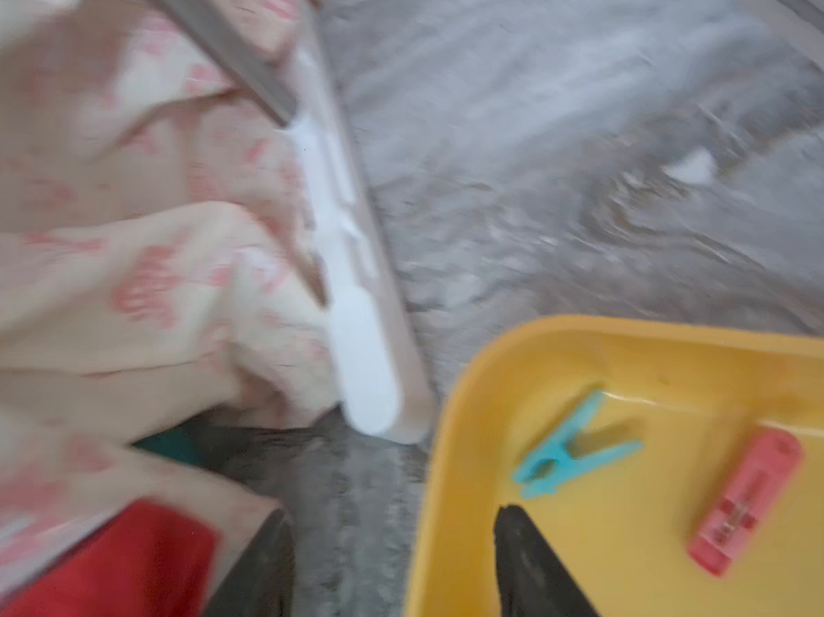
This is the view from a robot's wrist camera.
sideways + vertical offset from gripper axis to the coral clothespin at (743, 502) The sideways and vertical offset from the gripper's axis to the coral clothespin at (743, 502) is 13.4 cm to the right and 6.8 cm down.
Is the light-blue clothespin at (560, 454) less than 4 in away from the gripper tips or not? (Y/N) N
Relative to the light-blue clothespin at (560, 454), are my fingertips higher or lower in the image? The fingertips are lower in the image.
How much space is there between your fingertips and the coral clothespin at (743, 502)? 16.2 cm away.
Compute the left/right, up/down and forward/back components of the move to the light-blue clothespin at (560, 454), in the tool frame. Move the gripper 7.3 cm to the right, 7.8 cm down and 9.4 cm forward.
